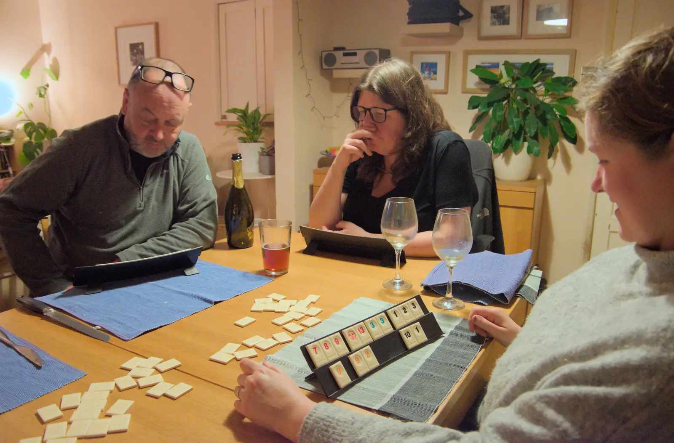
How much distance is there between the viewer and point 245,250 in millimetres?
1708

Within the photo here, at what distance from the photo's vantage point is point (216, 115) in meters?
4.21

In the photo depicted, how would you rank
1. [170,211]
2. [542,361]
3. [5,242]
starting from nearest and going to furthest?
1. [542,361]
2. [5,242]
3. [170,211]

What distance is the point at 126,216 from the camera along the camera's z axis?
179 centimetres

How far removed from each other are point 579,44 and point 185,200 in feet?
8.96

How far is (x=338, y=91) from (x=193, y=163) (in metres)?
2.28

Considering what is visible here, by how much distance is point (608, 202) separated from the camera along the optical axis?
3.27 meters

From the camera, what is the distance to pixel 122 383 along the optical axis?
865mm

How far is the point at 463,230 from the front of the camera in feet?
3.95

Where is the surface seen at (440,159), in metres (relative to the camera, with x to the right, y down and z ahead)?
(0.40, -0.24, 1.84)

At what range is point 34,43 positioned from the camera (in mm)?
5129

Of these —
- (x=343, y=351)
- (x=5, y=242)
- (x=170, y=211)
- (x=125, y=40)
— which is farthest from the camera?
(x=125, y=40)

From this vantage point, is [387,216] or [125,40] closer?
[387,216]

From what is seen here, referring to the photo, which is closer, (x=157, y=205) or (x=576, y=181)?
(x=157, y=205)

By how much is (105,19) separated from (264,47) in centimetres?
200

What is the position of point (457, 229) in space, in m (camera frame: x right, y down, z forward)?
(0.30, 0.02, 1.20)

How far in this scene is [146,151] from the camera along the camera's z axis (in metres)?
1.81

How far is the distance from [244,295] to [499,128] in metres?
2.59

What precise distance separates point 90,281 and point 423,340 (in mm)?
900

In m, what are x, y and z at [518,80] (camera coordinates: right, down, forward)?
(1.19, -0.92, 3.14)

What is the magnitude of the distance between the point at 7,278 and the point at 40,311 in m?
2.27

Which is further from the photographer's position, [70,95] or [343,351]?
[70,95]

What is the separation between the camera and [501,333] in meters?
1.03
